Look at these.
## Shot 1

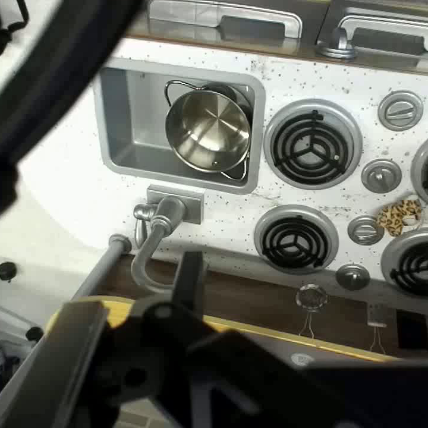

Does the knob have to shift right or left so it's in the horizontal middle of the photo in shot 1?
left
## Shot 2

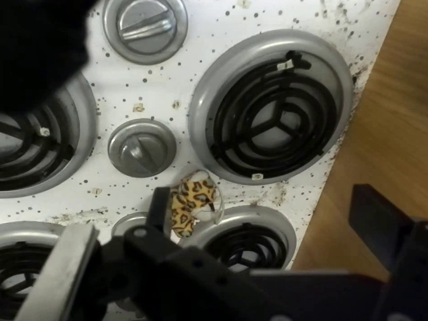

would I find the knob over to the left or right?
left
